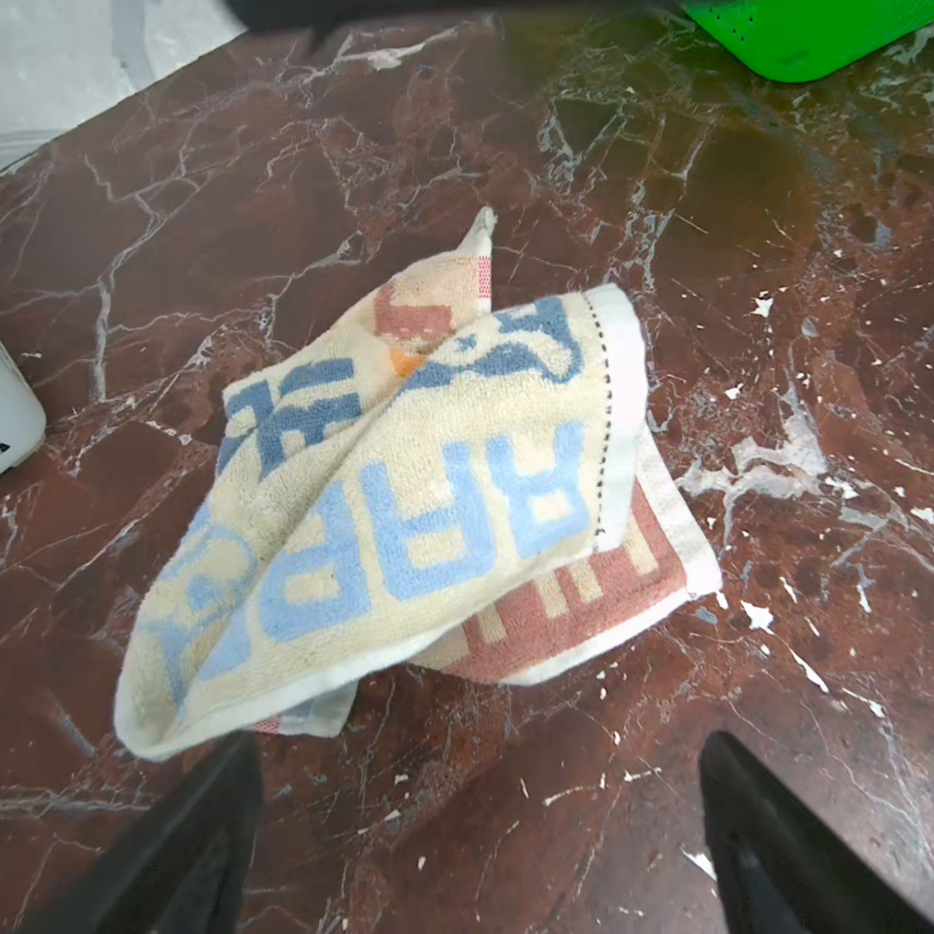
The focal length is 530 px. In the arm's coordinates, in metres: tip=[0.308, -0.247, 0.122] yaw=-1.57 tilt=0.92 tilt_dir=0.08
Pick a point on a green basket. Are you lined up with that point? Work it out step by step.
Green basket: pixel (793, 40)
Spot straight below the gripper: (506, 752)
Gap right in the picture ≈ 0.168 m
Gap up in the picture ≈ 0.325 m
Picture right, in the arm's axes = (cos(yaw), sin(yaw)) = (cos(-1.57), sin(-1.57)) = (0.001, -1.000)
Picture up, in the arm's axes = (-sin(yaw), cos(yaw)) = (1.000, 0.001)
Move = gap right × picture right + gap up × picture up = 0.168 × (0.001, -1.000) + 0.325 × (1.000, 0.001) = (0.325, -0.168) m
Goal = tip + move = (0.308, -0.247) + (0.325, -0.168) = (0.633, -0.415) m
Distance to move = √(0.325² + (-0.168)²) = 0.366 m
Lined up (within 0.02 m)? 0.366 ≥ 0.02, so no
